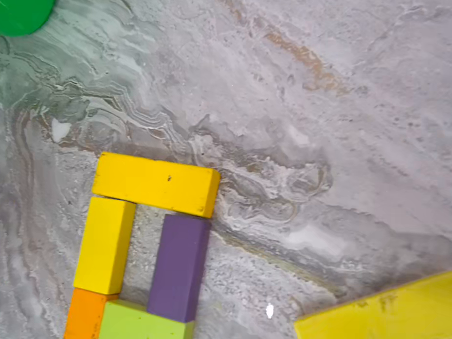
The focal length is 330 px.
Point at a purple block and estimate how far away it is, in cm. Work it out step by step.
Position in the image: (184, 237)
Edge pixels: (155, 263), (202, 272)
Size in the image = √((202 − 155)² + (272 − 263)²) = 48 px
Physical size ≈ 2.6 cm
Distance = focal length × physical size / size in the image = 330 × 2.6 / 48 = 17.9 cm
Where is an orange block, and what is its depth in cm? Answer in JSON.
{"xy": [86, 308], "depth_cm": 19.3}
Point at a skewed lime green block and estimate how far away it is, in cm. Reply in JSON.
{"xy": [138, 336], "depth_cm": 18.0}
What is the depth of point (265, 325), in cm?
16.5
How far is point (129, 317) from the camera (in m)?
0.183
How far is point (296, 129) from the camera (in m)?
0.173
